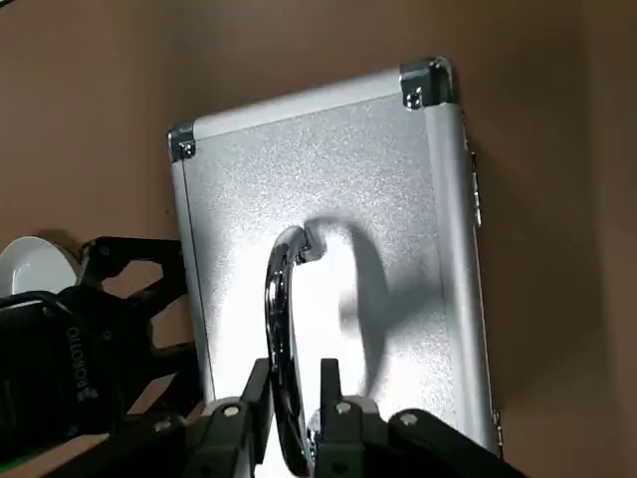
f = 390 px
Need to know the nearer one: the metal handle at pixel (x=281, y=329) or the point at (x=592, y=348). -> metal handle at pixel (x=281, y=329)
How far from the camera would you say the medical kit at pixel (x=398, y=258) is? Use centimeters. Number only. -> 17.8
What's the range from the camera to the point at (x=488, y=463)? Use centimeters. Number only. -> 8.5
Answer this for the image: the point at (x=224, y=443) closer to the camera than the point at (x=581, y=213)? -> Yep.
